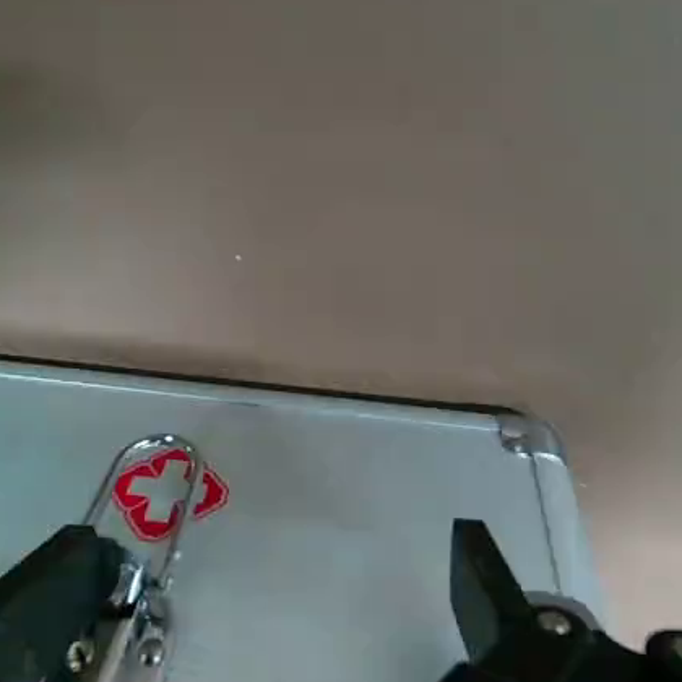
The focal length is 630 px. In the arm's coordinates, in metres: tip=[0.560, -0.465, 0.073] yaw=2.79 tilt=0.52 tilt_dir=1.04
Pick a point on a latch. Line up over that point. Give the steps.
Latch: at (138, 591)
Where the gripper would land: (309, 350)
Gap right in the image ≈ -0.028 m
Gap up in the image ≈ -0.001 m
Image right, in the arm's axes = (cos(yaw), sin(yaw)) = (cos(2.79), sin(2.79)) = (-0.939, 0.344)
Image up, in the arm's axes = (-sin(yaw), cos(yaw)) = (-0.344, -0.939)
Move = gap right × image right + gap up × image up = -0.028 × (-0.939, 0.344) + (-0.001) × (-0.344, -0.939) = (0.027, -0.009) m
Goal = tip + move = (0.560, -0.465) + (0.027, -0.009) = (0.587, -0.474) m
Length of the move = √(0.027² + (-0.009)²) = 0.028 m
Lined up before moving (within 0.02 m)? 0.028 ≥ 0.02, so no
